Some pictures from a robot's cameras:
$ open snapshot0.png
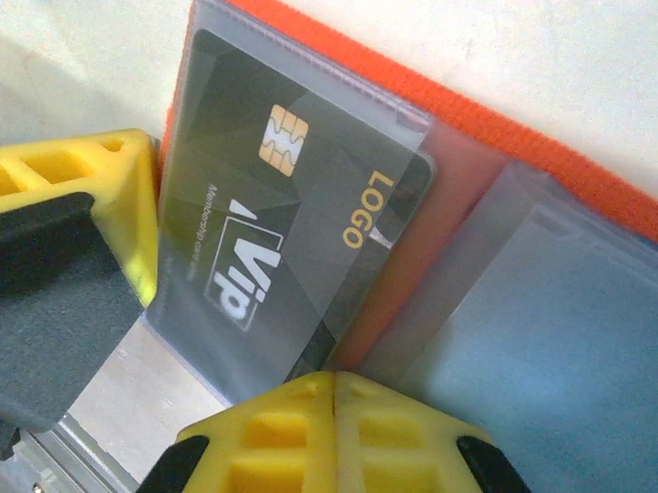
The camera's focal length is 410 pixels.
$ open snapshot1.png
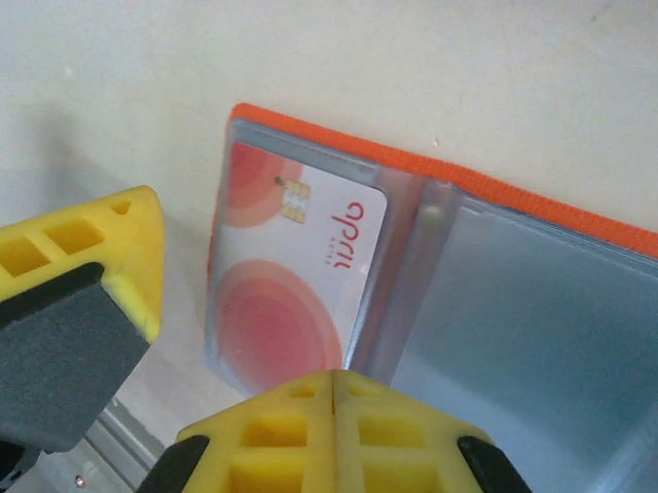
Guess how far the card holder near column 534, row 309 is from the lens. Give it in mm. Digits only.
96
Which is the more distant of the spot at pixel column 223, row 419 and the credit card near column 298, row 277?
credit card near column 298, row 277
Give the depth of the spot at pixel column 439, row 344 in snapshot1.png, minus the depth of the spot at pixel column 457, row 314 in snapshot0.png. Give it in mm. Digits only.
35
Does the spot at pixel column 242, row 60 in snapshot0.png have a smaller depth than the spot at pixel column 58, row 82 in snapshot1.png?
Yes
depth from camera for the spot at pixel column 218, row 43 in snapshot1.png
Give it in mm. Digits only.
130
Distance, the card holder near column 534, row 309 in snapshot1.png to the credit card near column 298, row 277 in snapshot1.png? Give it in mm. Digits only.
67
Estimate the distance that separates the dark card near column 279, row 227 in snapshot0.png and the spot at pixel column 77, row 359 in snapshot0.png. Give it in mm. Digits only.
53
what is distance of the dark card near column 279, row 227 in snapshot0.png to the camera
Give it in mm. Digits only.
88
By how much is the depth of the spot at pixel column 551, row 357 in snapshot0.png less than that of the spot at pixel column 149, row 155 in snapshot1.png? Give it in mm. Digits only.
91
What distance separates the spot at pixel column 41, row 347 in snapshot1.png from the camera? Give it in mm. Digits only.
79
